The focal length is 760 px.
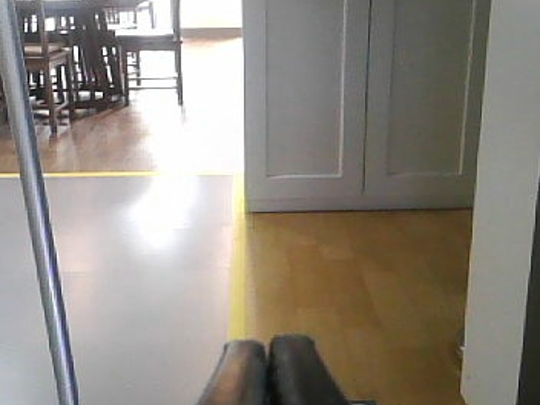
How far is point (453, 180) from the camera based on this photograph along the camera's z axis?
2.53 metres

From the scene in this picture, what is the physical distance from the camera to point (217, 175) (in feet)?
9.47

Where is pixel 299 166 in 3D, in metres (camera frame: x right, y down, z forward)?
(0.098, -0.119, 2.498)

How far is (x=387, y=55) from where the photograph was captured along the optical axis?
2371 mm

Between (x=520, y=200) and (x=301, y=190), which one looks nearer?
(x=520, y=200)

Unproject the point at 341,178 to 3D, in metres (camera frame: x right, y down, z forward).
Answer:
(0.235, -0.079, 2.509)

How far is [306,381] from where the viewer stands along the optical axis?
0.10 metres

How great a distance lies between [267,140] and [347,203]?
1.118 ft

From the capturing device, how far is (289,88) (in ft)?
7.90

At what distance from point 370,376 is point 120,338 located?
0.62 metres

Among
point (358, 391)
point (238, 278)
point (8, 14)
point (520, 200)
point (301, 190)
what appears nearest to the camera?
point (8, 14)

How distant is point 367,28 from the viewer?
2.34 metres

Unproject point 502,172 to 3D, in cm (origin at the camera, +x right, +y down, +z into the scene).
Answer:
(40.4, -5.2, 133.0)

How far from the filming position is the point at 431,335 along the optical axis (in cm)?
179.8

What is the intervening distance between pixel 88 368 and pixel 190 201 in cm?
101.2

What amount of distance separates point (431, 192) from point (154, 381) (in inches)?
49.00

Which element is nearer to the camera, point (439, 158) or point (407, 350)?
point (407, 350)

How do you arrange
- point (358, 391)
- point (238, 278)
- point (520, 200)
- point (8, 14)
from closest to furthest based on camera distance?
point (8, 14) < point (520, 200) < point (358, 391) < point (238, 278)

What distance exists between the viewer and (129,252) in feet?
7.37

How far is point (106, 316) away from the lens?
6.361 ft

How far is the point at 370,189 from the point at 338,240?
29.0 centimetres

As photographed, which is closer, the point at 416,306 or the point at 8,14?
the point at 8,14

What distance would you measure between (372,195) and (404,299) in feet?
2.08
